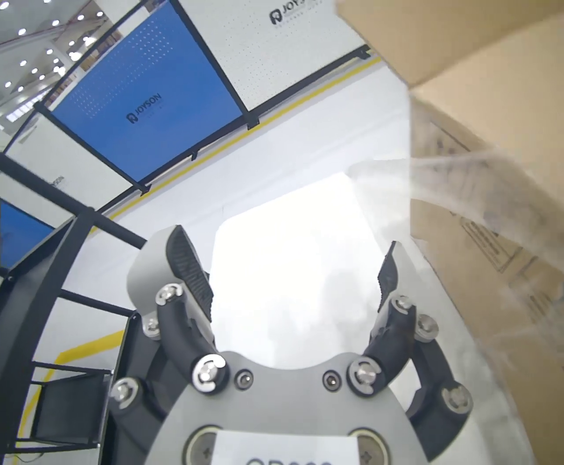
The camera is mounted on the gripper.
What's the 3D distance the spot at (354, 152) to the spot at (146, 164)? 2.01 m
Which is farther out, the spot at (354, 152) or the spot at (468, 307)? The spot at (354, 152)
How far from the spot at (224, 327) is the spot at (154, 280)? 0.23 m
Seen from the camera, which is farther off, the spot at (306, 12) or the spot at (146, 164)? The spot at (146, 164)
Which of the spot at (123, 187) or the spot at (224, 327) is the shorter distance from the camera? The spot at (224, 327)
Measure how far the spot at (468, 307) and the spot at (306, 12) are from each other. 2.15 m
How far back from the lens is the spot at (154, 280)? 0.07 m
